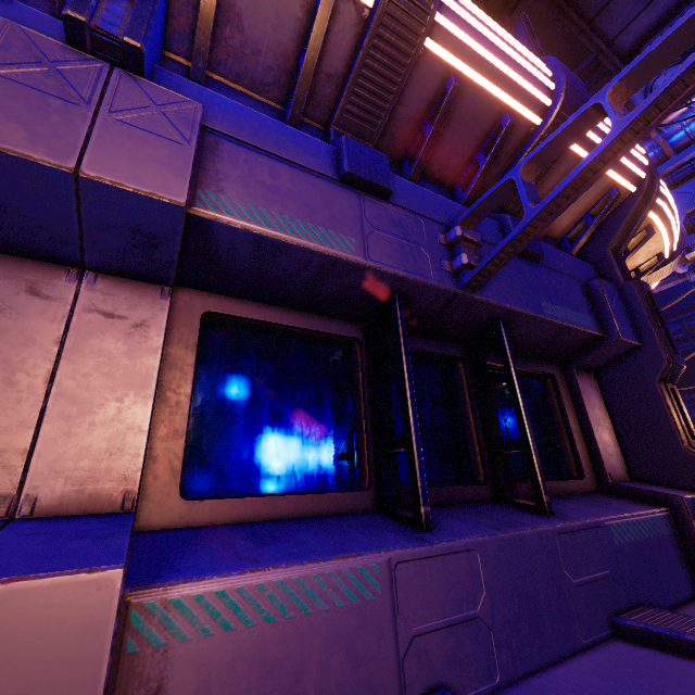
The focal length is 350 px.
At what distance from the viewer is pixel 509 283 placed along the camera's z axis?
124 inches

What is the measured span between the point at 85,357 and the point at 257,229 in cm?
111

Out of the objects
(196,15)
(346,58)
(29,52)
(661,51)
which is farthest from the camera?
(346,58)

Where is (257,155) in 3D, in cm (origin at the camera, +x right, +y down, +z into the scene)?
(-57, -123, 222)

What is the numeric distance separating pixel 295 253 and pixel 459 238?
1419mm

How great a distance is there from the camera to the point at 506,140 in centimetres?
316

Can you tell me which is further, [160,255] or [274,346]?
[274,346]

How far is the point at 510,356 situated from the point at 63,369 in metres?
3.08

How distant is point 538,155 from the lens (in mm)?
2336

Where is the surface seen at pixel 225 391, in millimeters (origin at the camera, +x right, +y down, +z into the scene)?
(-805, 290, 2291)

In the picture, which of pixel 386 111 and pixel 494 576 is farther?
pixel 386 111

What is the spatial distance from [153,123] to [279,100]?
1297 mm

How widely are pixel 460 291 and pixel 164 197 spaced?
2.10m

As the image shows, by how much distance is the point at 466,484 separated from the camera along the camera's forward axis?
9.41 ft

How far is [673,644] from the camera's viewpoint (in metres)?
1.98

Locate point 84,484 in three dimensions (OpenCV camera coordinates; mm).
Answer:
(-1175, 613, 1551)

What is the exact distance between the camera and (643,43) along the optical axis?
8484 mm

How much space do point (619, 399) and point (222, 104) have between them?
471cm

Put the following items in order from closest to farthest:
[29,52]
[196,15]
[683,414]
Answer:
[29,52]
[196,15]
[683,414]

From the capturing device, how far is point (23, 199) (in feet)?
5.04

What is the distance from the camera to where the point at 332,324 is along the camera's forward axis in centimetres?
270

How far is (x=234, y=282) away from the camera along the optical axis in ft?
7.45

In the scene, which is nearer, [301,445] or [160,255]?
[160,255]
